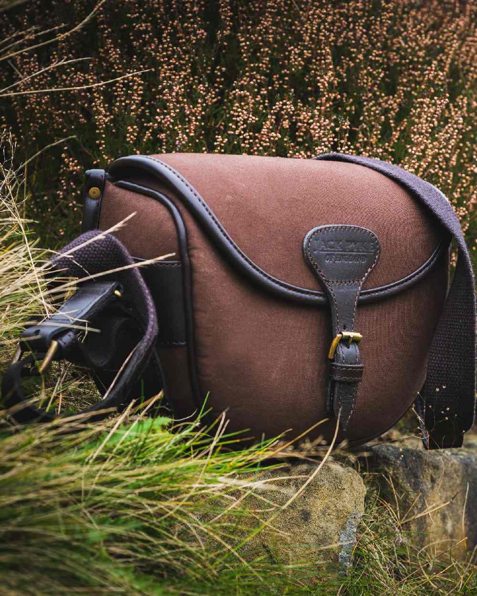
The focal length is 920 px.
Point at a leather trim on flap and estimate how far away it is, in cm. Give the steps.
Location: (237, 253)
Edges: (108, 172), (383, 298)
Size in pixels = sqrt((383 - 108)**2 + (298 - 172)**2) = 302 px
True size ~ 22.4 cm
Depth = focal length * true size / size in pixels = 920 * 22.4 / 302 = 68.2 cm
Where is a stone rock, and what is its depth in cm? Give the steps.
Location: (310, 515)
Edges: (253, 555), (360, 477)
Size in pixels = sqrt((360 - 253)**2 + (555 - 477)**2) = 132 px
True size ~ 10.7 cm
Depth = focal length * true size / size in pixels = 920 * 10.7 / 132 = 74.6 cm
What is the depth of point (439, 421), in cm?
78.5
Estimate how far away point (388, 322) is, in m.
0.739
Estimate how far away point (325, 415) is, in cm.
71.9
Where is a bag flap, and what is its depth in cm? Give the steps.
Location: (295, 208)
Edges: (109, 169), (445, 248)
Size in pixels = sqrt((445 - 109)**2 + (248 - 169)**2) = 345 px
True size ~ 26.7 cm
Depth = focal length * true size / size in pixels = 920 * 26.7 / 345 = 71.2 cm
